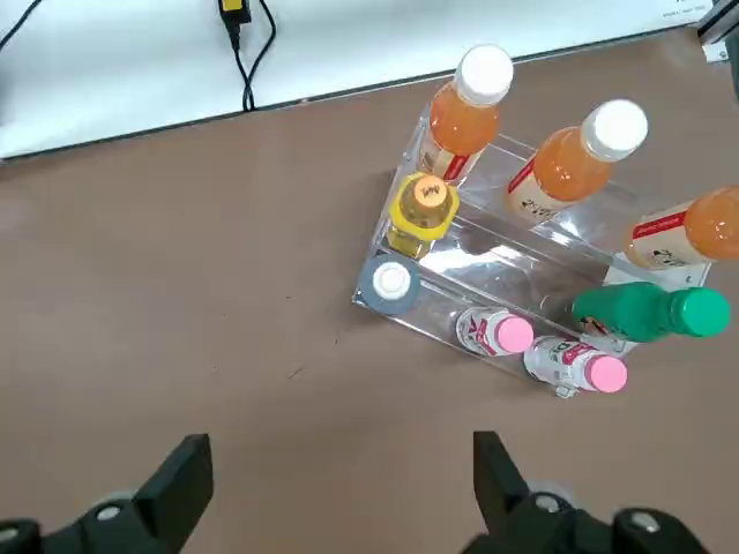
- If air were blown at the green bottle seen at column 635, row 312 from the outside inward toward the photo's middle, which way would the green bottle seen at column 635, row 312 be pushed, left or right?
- left
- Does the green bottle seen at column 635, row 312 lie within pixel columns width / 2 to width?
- yes
